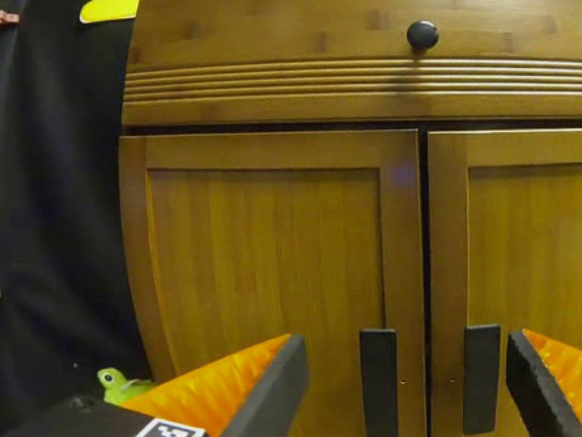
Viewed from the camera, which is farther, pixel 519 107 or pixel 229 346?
pixel 229 346

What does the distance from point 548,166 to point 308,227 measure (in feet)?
0.729

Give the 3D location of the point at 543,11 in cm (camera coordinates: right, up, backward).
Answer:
(22.5, 21.3, -28.6)

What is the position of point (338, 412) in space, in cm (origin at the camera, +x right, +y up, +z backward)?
(3.4, -23.4, -40.0)

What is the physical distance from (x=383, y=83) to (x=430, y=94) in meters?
0.042

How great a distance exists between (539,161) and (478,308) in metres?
0.161

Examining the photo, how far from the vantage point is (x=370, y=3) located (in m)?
0.323

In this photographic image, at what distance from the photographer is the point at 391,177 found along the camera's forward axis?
13.54 inches

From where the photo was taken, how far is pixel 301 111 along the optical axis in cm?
34.7

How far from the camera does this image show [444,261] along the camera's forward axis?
344mm

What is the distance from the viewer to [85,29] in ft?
2.653

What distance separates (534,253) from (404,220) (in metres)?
0.124

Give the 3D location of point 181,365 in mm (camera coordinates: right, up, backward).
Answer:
(-129, -185, -429)

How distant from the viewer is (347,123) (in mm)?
348

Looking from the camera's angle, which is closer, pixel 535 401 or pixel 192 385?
pixel 535 401

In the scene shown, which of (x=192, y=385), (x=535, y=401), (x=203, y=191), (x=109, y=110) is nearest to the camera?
(x=535, y=401)

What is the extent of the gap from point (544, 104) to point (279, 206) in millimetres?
257

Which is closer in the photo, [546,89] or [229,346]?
[546,89]

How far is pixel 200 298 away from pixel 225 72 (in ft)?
0.797

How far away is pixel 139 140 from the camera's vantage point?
15.16 inches

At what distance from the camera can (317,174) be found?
1.175 feet

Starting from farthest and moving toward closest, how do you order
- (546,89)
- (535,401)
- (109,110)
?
(109,110) > (546,89) > (535,401)

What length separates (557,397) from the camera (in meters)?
0.092
